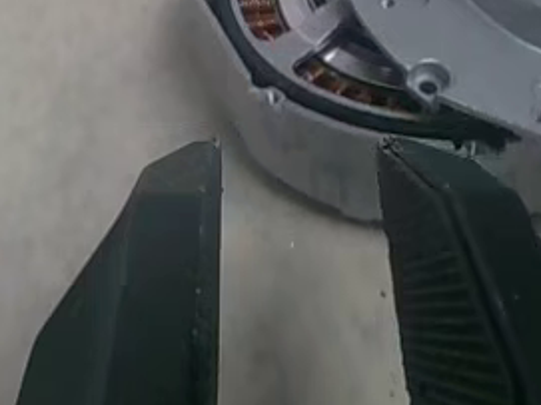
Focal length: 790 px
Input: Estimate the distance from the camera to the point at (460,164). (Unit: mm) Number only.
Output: 88
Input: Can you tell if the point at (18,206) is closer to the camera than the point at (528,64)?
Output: no
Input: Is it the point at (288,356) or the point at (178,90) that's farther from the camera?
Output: point at (178,90)
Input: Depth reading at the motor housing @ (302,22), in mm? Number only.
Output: 136
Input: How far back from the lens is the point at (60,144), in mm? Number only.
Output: 151
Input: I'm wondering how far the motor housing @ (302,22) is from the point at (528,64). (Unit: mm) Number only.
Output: 38
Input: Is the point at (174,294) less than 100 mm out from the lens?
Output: yes
